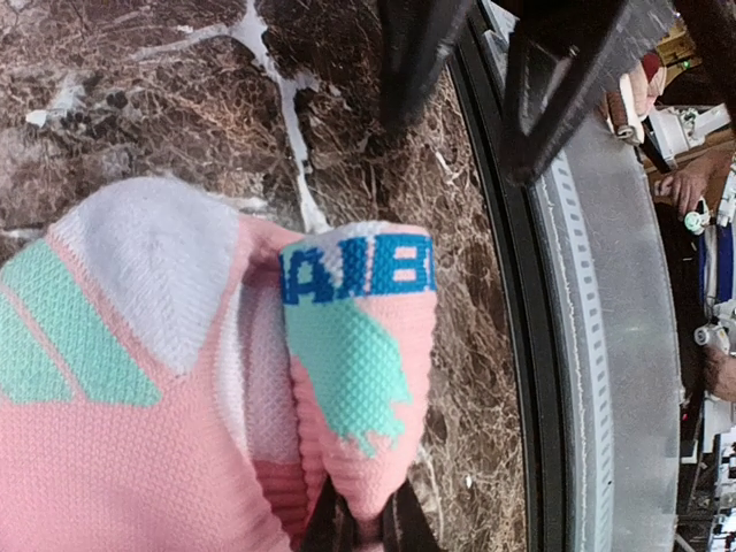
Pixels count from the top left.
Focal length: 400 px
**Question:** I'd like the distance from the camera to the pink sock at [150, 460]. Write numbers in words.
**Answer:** six centimetres

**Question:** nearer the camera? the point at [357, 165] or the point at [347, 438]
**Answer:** the point at [347, 438]

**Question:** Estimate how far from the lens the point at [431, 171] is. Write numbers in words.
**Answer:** sixteen centimetres

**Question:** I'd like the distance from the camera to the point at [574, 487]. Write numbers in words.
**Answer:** nineteen centimetres

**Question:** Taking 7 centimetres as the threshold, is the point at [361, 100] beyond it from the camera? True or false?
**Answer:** true

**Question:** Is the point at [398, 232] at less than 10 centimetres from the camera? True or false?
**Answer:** true

